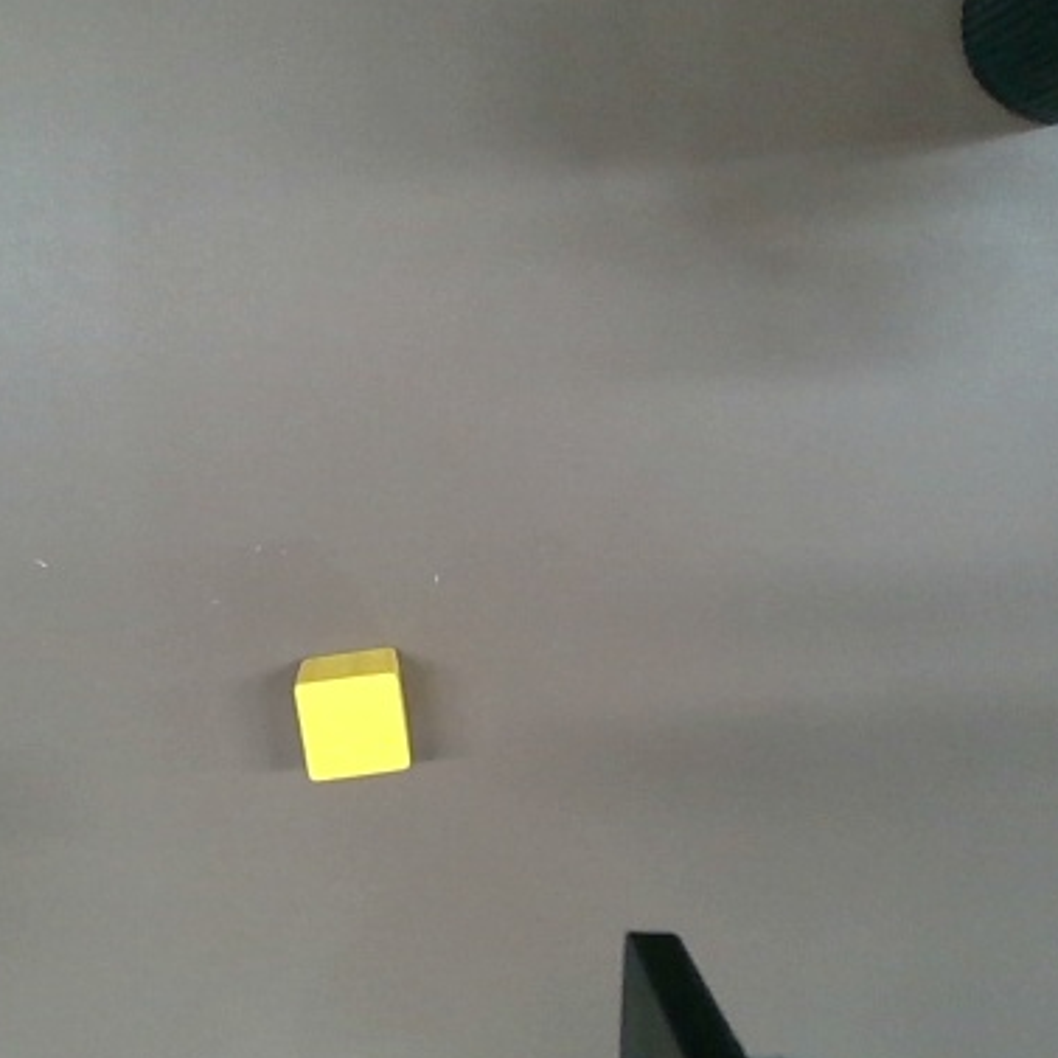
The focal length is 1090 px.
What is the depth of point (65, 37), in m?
0.504
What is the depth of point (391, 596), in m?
0.553
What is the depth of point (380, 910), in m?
0.585
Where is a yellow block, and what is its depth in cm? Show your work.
Position in the image: (352, 697)
Opposite edges: (344, 656), (361, 775)
Apparent size = √((361 - 344)² + (775 - 656)²) = 120 px
True size ≈ 5.8 cm
Depth = focal length · true size / apparent size = 1090 · 5.8 / 120 = 52.7 cm
